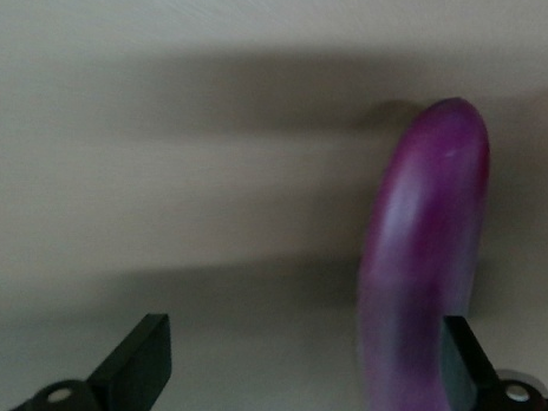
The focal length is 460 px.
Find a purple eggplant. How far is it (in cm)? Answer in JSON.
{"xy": [424, 227], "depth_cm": 15.8}
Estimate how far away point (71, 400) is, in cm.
10.1
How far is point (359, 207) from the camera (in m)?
0.184
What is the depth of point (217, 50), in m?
0.159
